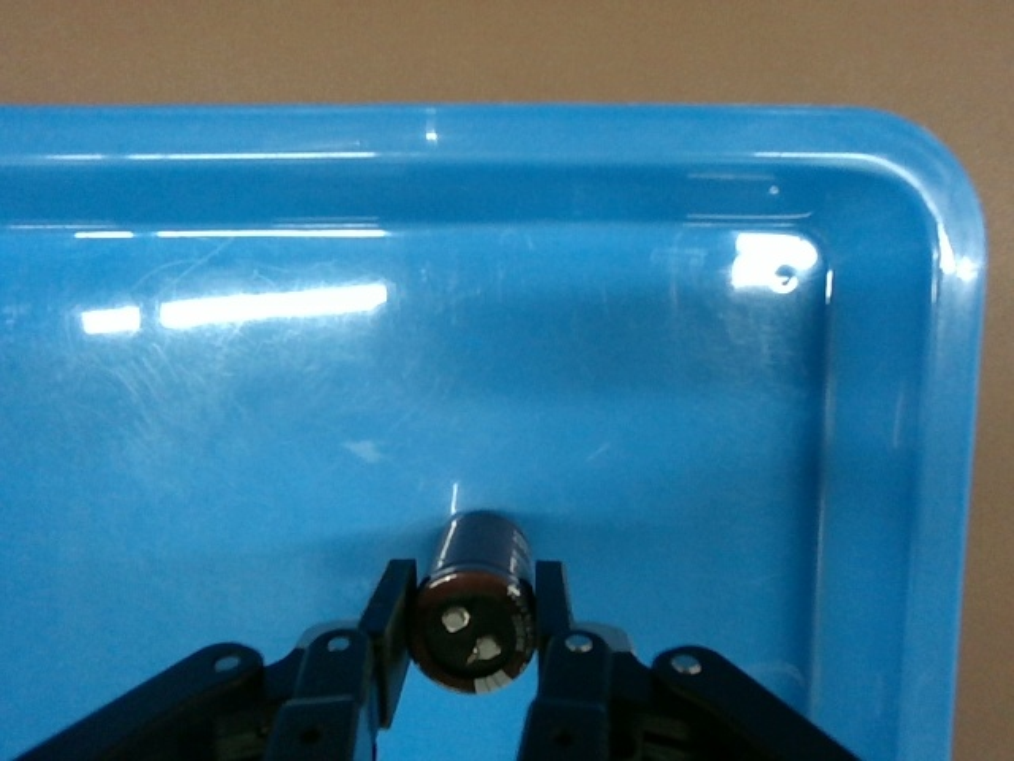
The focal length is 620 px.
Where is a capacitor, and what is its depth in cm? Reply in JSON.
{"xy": [471, 600], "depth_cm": 13.9}
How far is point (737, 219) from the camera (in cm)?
17.8
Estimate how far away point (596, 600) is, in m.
0.192
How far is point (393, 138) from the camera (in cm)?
14.6
